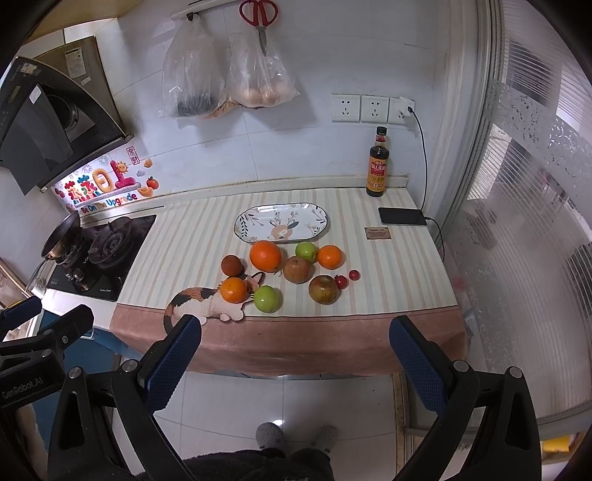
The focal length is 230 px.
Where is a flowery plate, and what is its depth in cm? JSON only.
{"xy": [248, 226], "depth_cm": 69.1}
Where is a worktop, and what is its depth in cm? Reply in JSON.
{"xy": [178, 259], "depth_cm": 64.6}
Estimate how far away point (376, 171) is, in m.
0.661
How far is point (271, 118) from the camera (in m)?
0.601
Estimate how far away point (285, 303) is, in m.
0.524
